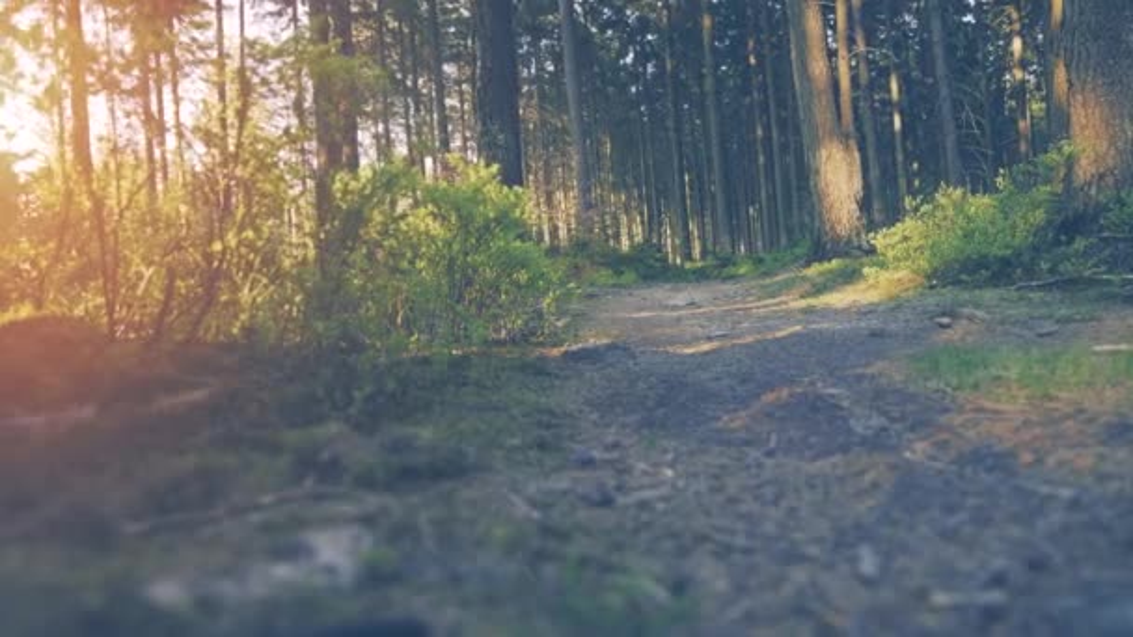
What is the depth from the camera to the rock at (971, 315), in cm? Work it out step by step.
Opposite edges: (953, 310), (989, 317)
Physical size across the view ≈ 29.6 cm
Apparent size = √((989 − 953)² + (317 − 310)²) = 37 px
Focal length ≈ 820 px
Depth = focal length × physical size / apparent size = 820 × 29.6 / 37 = 656.0 cm
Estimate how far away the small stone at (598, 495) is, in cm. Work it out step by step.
Opposite edges: (579, 496), (617, 496)
Physical size across the view ≈ 14.4 cm
Apparent size = 617 − 579 = 38 px
Depth = focal length × physical size / apparent size = 820 × 14.4 / 38 = 310.7 cm
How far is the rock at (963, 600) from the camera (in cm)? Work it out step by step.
Opposite edges: (927, 599), (1009, 599)
Physical size across the view ≈ 21.1 cm
Apparent size = 1009 − 927 = 82 px
Depth = focal length × physical size / apparent size = 820 × 21.1 / 82 = 211.0 cm
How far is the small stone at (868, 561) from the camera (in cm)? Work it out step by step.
Opposite edges: (868, 544), (868, 579)
Physical size across the view ≈ 10.4 cm
Apparent size = 579 − 544 = 35 px
Depth = focal length × physical size / apparent size = 820 × 10.4 / 35 = 243.7 cm
